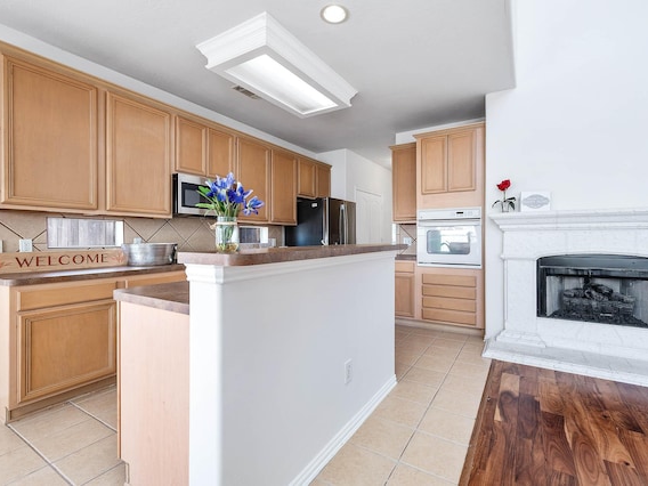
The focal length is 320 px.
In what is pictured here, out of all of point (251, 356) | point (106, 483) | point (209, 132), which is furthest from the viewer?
point (209, 132)

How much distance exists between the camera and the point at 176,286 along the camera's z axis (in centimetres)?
155

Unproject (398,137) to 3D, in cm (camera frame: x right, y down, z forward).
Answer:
(107, -150, 455)

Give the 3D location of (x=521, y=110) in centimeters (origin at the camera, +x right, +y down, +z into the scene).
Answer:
(199, -133, 316)

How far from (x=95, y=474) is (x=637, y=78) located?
15.5ft

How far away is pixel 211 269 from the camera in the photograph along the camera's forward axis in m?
1.02

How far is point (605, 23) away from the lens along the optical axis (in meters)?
2.85

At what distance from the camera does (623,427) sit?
181cm

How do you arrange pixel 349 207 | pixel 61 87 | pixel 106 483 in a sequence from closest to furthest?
pixel 106 483 < pixel 61 87 < pixel 349 207

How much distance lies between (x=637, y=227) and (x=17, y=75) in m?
4.79

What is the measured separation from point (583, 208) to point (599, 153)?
20.0 inches

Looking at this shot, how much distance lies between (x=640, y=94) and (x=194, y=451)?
411 cm

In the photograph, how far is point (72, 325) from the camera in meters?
2.22

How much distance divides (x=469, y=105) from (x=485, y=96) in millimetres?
241

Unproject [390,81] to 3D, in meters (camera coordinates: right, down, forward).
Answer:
(0.63, -1.52, 3.01)

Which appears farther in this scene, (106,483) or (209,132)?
(209,132)

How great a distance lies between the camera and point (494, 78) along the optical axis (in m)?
2.96

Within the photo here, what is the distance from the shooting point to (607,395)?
7.17 ft

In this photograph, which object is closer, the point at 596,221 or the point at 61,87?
the point at 61,87

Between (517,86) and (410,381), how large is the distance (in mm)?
3022

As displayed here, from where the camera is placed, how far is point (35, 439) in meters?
1.82

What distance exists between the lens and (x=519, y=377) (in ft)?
8.25

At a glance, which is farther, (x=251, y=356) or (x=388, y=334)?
(x=388, y=334)
